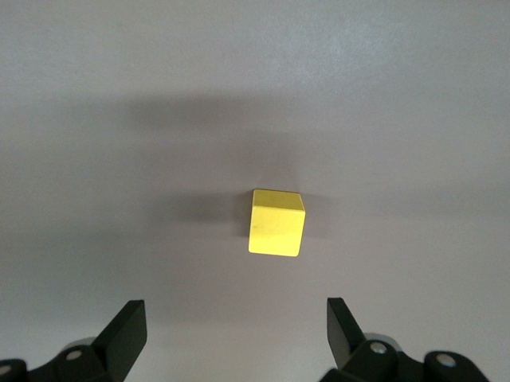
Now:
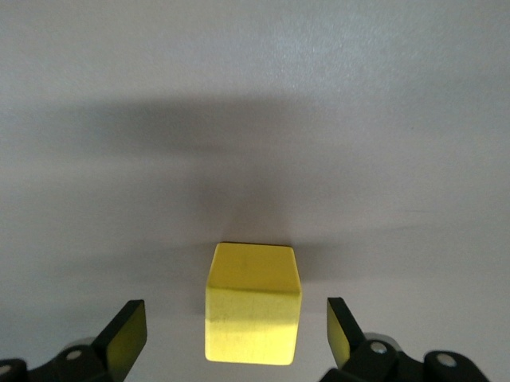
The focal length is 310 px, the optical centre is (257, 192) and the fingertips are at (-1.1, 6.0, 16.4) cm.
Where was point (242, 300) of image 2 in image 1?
[272, 215]
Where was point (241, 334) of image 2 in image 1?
[270, 235]
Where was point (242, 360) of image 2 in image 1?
[269, 252]
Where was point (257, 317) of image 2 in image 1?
[280, 226]
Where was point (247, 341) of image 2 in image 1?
[273, 240]
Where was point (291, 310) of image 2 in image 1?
[299, 222]
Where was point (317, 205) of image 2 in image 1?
[316, 169]
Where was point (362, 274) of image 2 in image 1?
[342, 214]
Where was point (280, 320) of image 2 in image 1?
[292, 228]
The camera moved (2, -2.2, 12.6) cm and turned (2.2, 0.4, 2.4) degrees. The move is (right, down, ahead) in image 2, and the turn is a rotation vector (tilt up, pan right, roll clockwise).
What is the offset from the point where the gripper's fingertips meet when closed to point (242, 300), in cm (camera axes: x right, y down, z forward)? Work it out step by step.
In image 1: (272, 215)
Lens distortion: small
With the camera's turn undone = (272, 215) rotated by (-2.2, -0.4, -2.4) degrees = (271, 226)
Parallax in y = 226 - 300 = -74 px
Pixels from centre = 226 - 192 = 34 px
Depth = (focal length * move down - pixels from centre * move ahead) / parallax = (310 * (-2.2) - 34 * 12.6) / (-74) = (-682 - 428.4) / (-74) = -1110.4 / (-74) = 15.0 cm
Right of the camera = (x - centre x) * depth / focal length = (242 - 257) * 15.0 / 310 = -0.7 cm
Down from the camera = (y - centre y) * depth / focal length = (300 - 192) * 15.0 / 310 = 5.2 cm
From the fingertips = (right, down, depth) - fingertips = (-0.7, 5.2, 15.0) - (-1.1, 6.0, 16.4) = (0.4, -0.8, -1.4) cm
Between the fingers? yes
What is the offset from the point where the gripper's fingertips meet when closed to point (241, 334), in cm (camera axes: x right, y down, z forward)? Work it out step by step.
In image 1: (270, 235)
Lens distortion: small
With the camera's turn undone = (270, 235) rotated by (-2.2, -0.4, -2.4) degrees = (270, 247)
Parallax in y = 247 - 334 = -87 px
Pixels from centre = 247 - 192 = 55 px
Depth = (focal length * move down - pixels from centre * move ahead) / parallax = (310 * (-2.2) - 55 * 12.6) / (-87) = (-682 - 693) / (-87) = -1375 / (-87) = 15.8 cm
Right of the camera = (x - centre x) * depth / focal length = (241 - 257) * 15.8 / 310 = -0.8 cm
Down from the camera = (y - centre y) * depth / focal length = (334 - 192) * 15.8 / 310 = 7.2 cm
From the fingertips = (right, down, depth) - fingertips = (-0.8, 7.2, 15.8) - (-1.1, 6.0, 16.4) = (0.3, 1.2, -0.6) cm
Between the fingers? maybe
